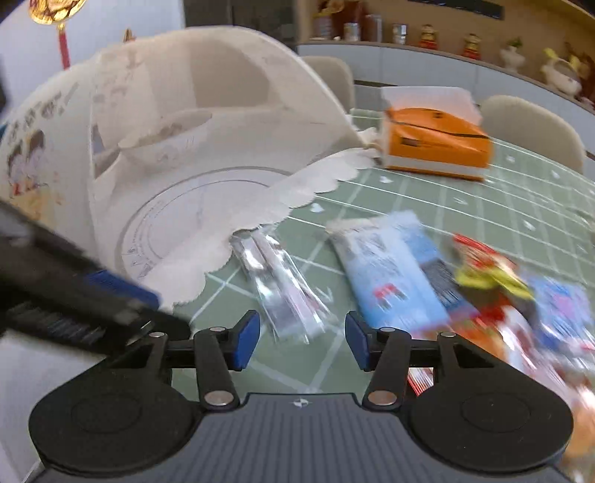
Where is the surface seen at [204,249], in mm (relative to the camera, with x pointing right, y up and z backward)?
(-85, 1, -235)

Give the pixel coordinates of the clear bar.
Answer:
[283, 290]

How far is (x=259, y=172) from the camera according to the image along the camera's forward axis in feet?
1.209

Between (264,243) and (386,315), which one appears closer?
(386,315)

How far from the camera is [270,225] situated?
27.2 centimetres

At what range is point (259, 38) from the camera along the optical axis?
316 millimetres

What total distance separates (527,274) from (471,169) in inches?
7.14

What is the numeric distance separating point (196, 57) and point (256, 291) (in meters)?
0.395

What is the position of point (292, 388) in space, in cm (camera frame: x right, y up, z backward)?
(-0.5, -8.5, -15.6)

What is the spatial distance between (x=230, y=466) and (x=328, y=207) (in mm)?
274

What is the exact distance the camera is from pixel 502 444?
0.108 ft

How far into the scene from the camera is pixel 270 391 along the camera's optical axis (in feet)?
0.507

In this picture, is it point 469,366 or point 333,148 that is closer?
point 469,366

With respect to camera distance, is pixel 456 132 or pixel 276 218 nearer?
pixel 276 218

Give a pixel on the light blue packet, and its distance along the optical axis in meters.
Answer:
(387,275), 0.200 meters

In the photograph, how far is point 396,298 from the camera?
184 millimetres

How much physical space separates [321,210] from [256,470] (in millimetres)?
269

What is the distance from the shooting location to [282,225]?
273 millimetres

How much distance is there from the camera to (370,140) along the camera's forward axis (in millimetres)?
402
